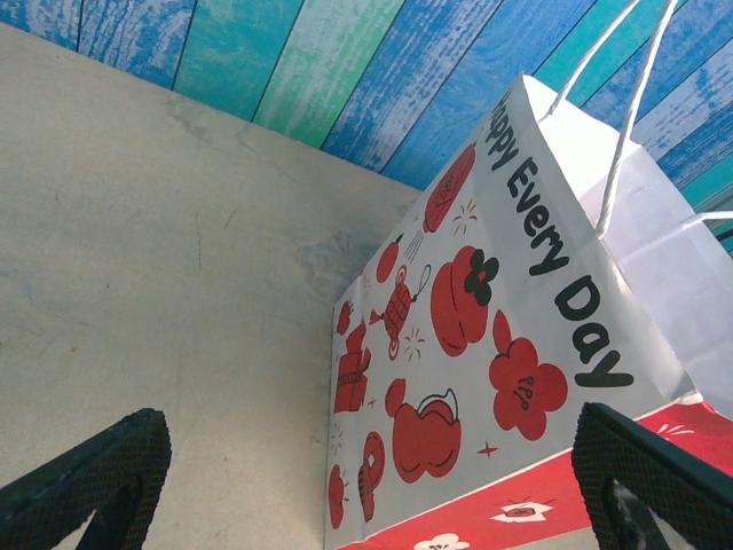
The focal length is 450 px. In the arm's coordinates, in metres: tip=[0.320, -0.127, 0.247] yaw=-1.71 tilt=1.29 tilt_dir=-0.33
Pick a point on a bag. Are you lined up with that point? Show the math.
Bag: at (495, 317)
Where the gripper would land if lowered vertically: below the image
Gap right in the image ≈ 0.086 m
Gap up in the image ≈ 0.085 m
Image right, in the arm's axes = (cos(yaw), sin(yaw)) = (cos(-1.71), sin(-1.71)) = (-0.139, -0.990)
Image up, in the arm's axes = (-sin(yaw), cos(yaw)) = (0.990, -0.139)
Move = gap right · image right + gap up · image up = 0.086 · (-0.139, -0.990) + 0.085 · (0.990, -0.139) = (0.072, -0.097) m
Goal = tip + move = (0.320, -0.127) + (0.072, -0.097) = (0.392, -0.224) m
Distance to move = √(0.072² + (-0.097)²) = 0.121 m
Lined up (within 0.02 m)? 0.121 ≥ 0.02, so no
